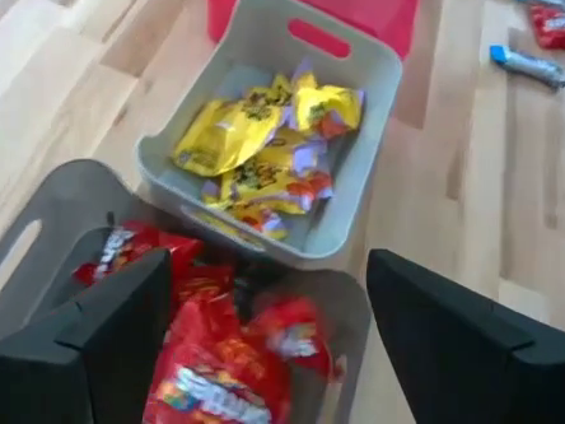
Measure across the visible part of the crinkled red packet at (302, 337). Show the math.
True size ≈ 5.4 cm
Edge pixels: (270, 305), (340, 376)
Size in the image = √((340 − 270)² + (376 − 305)²) = 100 px
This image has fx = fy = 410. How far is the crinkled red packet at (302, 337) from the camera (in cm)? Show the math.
Distance = focal length × true size ÷ size in the image = 410 × 5.4 ÷ 100 = 22.1 cm
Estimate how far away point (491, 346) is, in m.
0.062
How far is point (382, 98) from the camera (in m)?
0.330
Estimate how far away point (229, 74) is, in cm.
37.6
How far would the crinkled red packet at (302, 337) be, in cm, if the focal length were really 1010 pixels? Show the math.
Distance = focal length × true size ÷ size in the image = 1010 × 5.4 ÷ 100 = 54.5 cm
